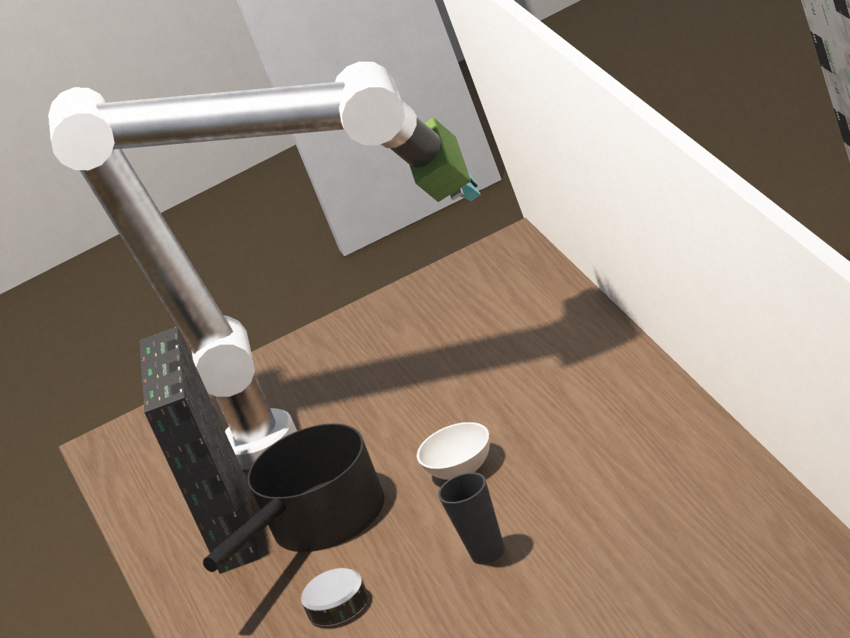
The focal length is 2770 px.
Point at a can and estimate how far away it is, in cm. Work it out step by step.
Location: (334, 597)
Edges: (305, 610), (363, 584)
Apparent size = √((363 − 305)² + (610 − 584)²) = 64 px
Real size ≈ 8.3 cm
Depth = focal length × real size ÷ apparent size = 2770 × 8.3 ÷ 64 = 359.2 cm
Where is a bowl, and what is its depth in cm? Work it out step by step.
Location: (455, 450)
Edges: (418, 461), (490, 440)
Apparent size = √((490 − 418)² + (461 − 440)²) = 75 px
Real size ≈ 10.3 cm
Depth = focal length × real size ÷ apparent size = 2770 × 10.3 ÷ 75 = 380.4 cm
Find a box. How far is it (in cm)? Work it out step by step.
Location: (195, 443)
Edges: (146, 337), (234, 532)
Apparent size = √((234 − 146)² + (532 − 337)²) = 214 px
Real size ≈ 30.1 cm
Depth = focal length × real size ÷ apparent size = 2770 × 30.1 ÷ 214 = 389.6 cm
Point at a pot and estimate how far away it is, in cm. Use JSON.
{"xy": [309, 492], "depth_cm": 373.7}
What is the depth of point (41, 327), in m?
6.127
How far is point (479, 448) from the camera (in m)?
3.847
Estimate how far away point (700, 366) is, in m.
3.765
